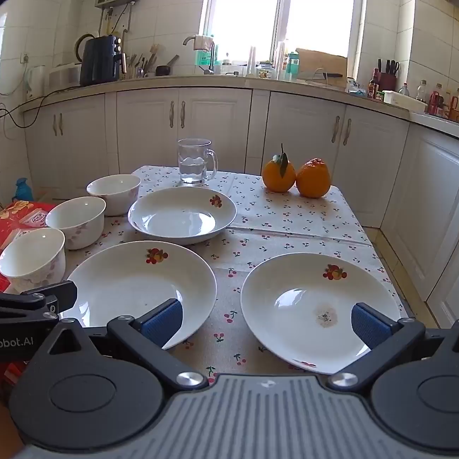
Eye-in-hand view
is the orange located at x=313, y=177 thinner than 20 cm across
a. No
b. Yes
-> b
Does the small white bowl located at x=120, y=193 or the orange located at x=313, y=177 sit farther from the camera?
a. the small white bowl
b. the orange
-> b
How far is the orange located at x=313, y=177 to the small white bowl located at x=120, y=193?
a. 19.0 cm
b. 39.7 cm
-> b
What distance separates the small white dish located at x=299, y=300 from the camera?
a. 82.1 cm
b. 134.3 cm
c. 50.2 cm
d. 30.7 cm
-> d
